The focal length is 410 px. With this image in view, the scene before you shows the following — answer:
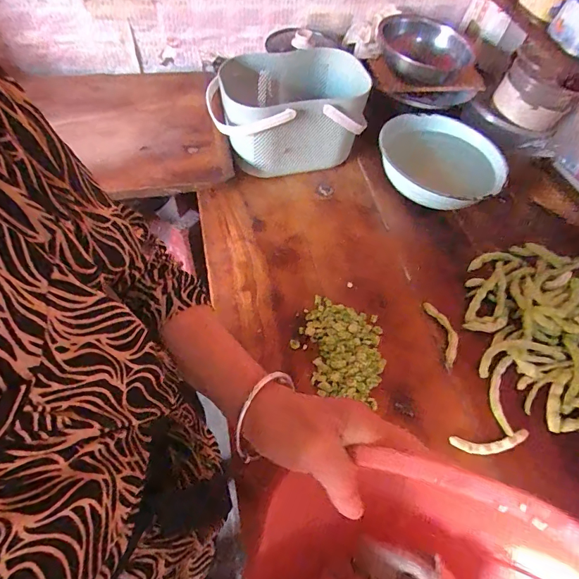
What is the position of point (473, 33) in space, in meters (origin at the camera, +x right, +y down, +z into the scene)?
(0.472, -0.656, 1.040)

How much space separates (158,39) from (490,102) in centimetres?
82.9

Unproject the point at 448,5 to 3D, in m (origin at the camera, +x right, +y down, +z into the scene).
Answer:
(0.403, -0.719, 1.029)

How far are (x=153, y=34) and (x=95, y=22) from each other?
0.13m

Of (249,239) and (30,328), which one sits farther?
(249,239)

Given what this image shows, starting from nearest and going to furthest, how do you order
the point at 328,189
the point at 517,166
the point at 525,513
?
the point at 525,513 < the point at 328,189 < the point at 517,166

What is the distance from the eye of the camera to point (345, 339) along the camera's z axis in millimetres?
675

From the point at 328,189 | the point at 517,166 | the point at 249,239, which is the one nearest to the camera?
the point at 249,239

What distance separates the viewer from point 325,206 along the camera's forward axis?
862 mm

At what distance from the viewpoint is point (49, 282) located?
0.21 m

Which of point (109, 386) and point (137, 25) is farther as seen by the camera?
point (137, 25)

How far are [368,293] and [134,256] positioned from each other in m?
0.50

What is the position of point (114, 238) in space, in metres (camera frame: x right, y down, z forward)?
(-0.133, -0.039, 0.308)

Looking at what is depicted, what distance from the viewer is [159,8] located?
92.3 centimetres

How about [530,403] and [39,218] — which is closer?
[39,218]

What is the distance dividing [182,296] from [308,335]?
36.9 cm

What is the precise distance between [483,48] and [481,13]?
0.08 m

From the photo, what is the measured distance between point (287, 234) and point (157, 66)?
59.9 centimetres

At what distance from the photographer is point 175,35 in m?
0.98

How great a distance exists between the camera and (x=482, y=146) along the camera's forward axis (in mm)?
927

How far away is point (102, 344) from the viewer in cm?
24.0

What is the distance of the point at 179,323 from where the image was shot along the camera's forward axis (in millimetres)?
333

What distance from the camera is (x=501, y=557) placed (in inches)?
11.05
